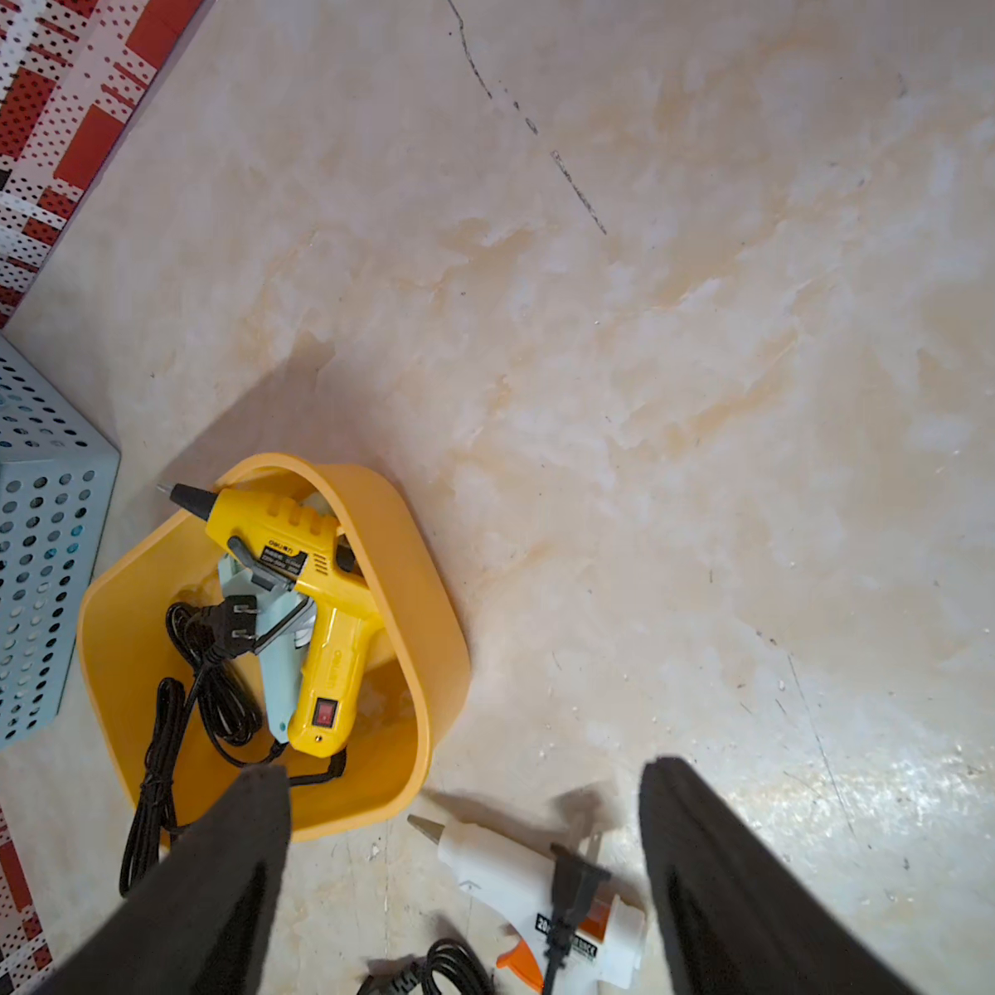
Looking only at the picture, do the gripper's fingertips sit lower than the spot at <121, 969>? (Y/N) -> N
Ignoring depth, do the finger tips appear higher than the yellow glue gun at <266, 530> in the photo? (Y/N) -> N
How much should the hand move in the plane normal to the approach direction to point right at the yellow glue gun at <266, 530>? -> 91 mm to the left, 46 mm down
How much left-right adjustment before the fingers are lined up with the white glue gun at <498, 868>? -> 21 mm to the right
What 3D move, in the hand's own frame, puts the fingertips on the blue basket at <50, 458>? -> 270 mm to the left, 59 mm down, 274 mm forward
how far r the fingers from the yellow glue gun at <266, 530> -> 194 mm
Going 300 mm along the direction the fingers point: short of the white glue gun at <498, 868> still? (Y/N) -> N
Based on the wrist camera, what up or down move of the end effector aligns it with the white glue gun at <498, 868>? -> 196 mm down
